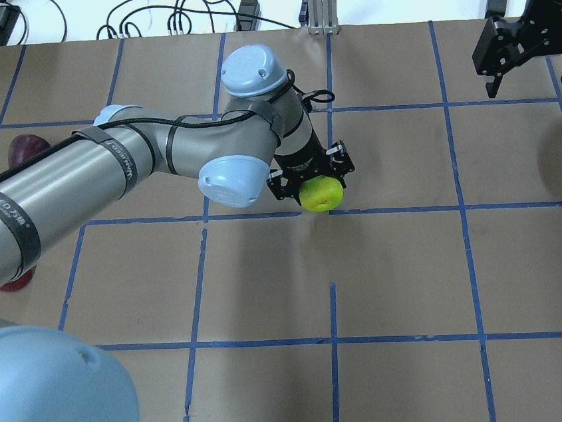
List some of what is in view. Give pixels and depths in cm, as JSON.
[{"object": "black cables bundle", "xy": [178, 14], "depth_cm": 118.5}]
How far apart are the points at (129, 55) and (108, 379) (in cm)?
100.8
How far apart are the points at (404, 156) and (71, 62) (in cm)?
80.5
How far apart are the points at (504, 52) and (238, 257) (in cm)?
55.6
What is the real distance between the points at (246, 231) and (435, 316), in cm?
37.6
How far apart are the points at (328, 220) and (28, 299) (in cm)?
56.3
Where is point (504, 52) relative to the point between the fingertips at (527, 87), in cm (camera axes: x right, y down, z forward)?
-4.6, -2.7, -4.4
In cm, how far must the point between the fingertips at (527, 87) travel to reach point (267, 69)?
31.8
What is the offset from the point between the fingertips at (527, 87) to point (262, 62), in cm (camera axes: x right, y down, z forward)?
-32.4, -2.8, -1.0
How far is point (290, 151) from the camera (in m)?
0.675
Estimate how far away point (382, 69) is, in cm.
102.2
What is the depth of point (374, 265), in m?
0.834
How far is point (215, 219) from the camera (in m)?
0.896
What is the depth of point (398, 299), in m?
0.807
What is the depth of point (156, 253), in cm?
86.9
